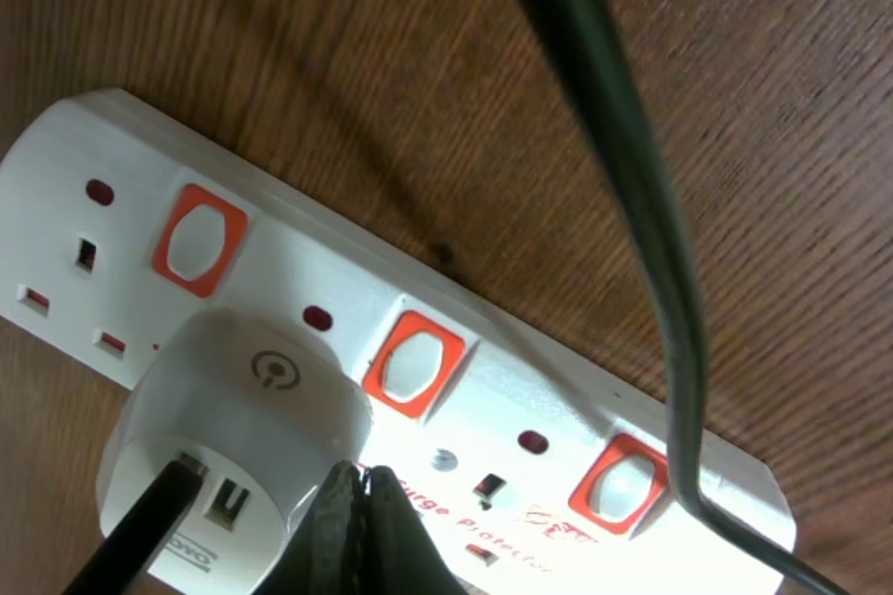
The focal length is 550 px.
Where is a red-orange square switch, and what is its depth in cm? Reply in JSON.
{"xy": [206, 230], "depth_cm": 11.8}
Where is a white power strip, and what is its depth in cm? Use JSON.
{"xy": [145, 231], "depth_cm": 11.9}
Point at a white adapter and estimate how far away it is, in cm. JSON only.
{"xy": [246, 403], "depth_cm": 9.6}
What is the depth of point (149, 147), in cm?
11.5
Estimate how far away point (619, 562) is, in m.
0.129
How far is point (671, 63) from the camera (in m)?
0.102
